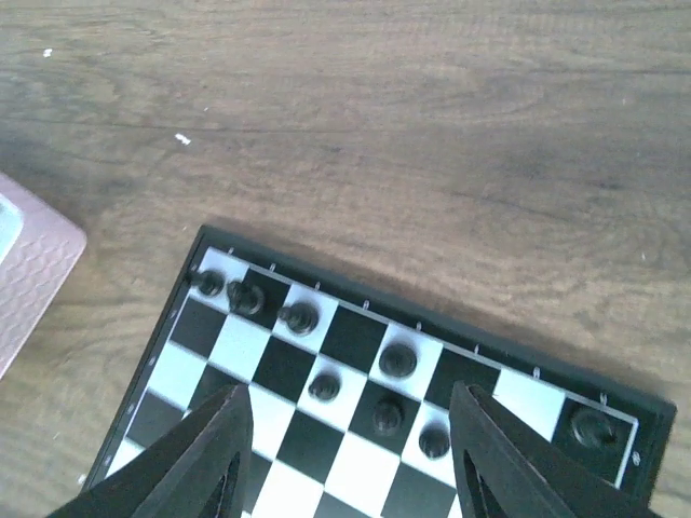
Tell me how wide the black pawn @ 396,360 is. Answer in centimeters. roughly 1.8 centimeters
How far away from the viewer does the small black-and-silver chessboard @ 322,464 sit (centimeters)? It's about 22.7 centimeters away.
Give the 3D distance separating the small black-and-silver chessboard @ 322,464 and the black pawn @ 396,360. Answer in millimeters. My estimate is 69 millimeters.
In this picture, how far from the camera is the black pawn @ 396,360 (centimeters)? The black pawn @ 396,360 sits about 22.6 centimeters away.
